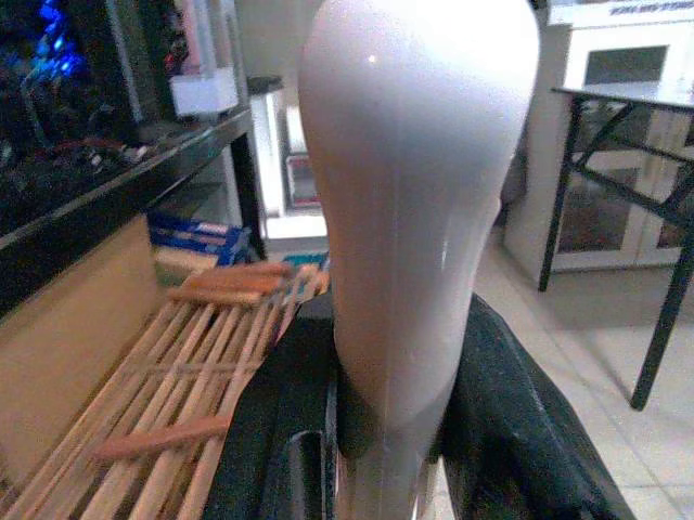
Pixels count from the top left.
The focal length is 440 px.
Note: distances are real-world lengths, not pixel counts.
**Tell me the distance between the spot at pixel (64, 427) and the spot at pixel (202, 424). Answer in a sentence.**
They're about 8 inches apart.

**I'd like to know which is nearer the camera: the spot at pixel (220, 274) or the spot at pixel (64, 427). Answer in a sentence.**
The nearer one is the spot at pixel (64, 427).

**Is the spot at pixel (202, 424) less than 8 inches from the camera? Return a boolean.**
False

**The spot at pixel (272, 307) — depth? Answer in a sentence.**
I'd estimate 29 inches.

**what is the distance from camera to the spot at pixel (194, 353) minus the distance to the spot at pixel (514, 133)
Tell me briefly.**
23 inches farther.

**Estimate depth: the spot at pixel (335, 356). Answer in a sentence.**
The camera is 3 inches from the spot at pixel (335, 356).

